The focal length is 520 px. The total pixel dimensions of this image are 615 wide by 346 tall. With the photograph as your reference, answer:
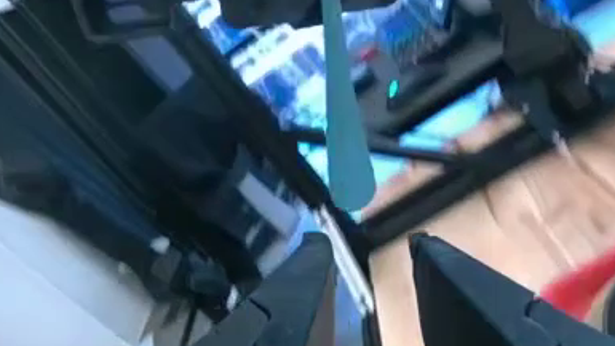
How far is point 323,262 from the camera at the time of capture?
3.55 inches

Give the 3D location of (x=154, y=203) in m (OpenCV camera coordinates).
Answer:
(-0.474, 0.093, 1.637)

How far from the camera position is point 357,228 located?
75.8 centimetres

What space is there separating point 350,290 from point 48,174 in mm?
417

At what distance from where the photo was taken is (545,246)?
22.22 inches

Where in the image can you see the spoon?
[339,83]

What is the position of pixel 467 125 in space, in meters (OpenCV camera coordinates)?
(0.275, -0.082, 0.874)

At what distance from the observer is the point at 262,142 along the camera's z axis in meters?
0.68

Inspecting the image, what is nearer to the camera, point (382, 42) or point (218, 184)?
point (382, 42)

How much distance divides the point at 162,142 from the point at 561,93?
1.19m

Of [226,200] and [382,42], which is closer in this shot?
[382,42]

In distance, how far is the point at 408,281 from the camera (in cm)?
67.0

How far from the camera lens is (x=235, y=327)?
6.8 centimetres

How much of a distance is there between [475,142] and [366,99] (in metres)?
0.30

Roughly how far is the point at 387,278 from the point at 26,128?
2690mm

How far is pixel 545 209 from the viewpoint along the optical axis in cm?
60.8

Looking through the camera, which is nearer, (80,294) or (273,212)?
(273,212)

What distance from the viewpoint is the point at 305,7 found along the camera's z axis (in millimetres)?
184
